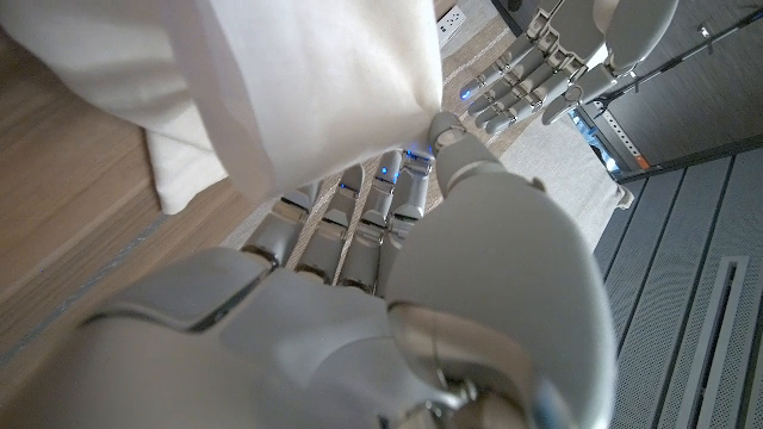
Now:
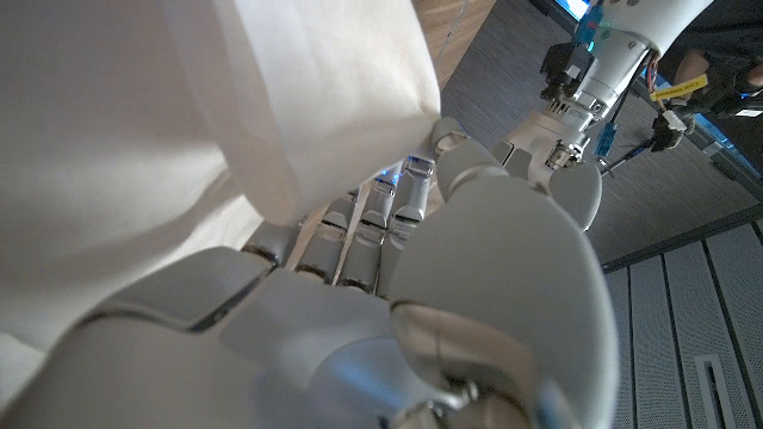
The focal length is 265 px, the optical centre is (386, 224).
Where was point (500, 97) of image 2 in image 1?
out of view
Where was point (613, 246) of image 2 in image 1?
[674, 147]
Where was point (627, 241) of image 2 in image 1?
[694, 142]
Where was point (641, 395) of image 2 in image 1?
[649, 288]
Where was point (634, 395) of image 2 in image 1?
[642, 288]
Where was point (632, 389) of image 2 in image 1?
[642, 283]
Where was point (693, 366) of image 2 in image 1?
[715, 267]
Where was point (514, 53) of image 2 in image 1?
out of view
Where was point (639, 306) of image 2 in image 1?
[679, 212]
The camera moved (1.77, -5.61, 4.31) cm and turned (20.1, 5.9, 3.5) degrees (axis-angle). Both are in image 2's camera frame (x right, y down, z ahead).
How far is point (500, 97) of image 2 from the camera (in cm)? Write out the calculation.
Same point in image 1: out of view, so can't triangulate
Estimated depth ≈ 173.4 cm
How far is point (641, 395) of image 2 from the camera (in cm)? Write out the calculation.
Same point in image 1: (649, 288)
Lens distortion: small, but non-square pixels can throw off triangulation
Estimated depth ≈ 125.2 cm
